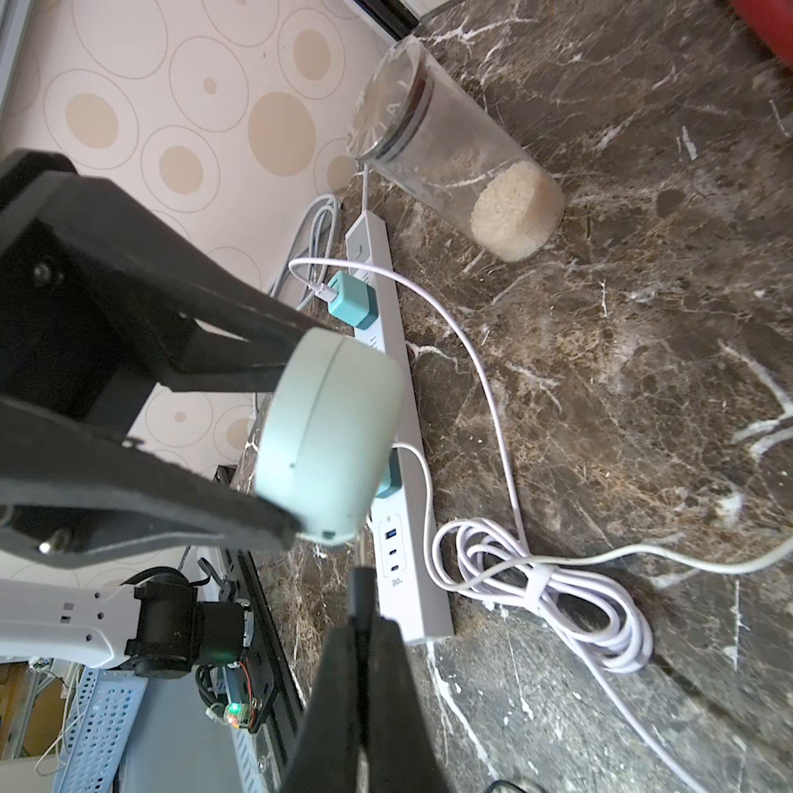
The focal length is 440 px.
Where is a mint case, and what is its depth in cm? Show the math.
Pixel: (327, 440)
Opposite edges: (265, 420), (389, 455)
Size in the image = √((389 − 265)² + (455 − 420)²) = 129 px
Physical size ≈ 2.6 cm
Distance = focal length × physical size / size in the image = 440 × 2.6 / 129 = 8.9 cm
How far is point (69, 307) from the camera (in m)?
0.12
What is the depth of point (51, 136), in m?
0.56
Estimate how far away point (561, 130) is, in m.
0.35
